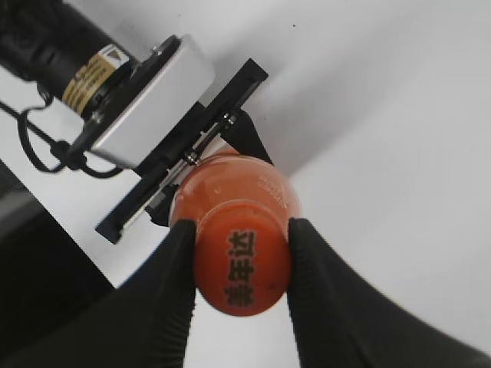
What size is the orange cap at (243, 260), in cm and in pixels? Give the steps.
Real span ≈ 3.2 cm
Edge pixels: (243, 201), (243, 315)
Span in the image = 315 − 201 = 114 px
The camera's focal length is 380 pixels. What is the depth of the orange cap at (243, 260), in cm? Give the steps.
Distance = focal length × real span / span in the image = 380 × 3.2 / 114 = 10.7 cm
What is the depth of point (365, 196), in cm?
35.2
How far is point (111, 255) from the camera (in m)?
0.352
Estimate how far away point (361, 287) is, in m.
0.080
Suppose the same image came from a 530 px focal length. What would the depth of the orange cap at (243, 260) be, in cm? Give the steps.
Distance = focal length × real span / span in the image = 530 × 3.2 / 114 = 14.9 cm
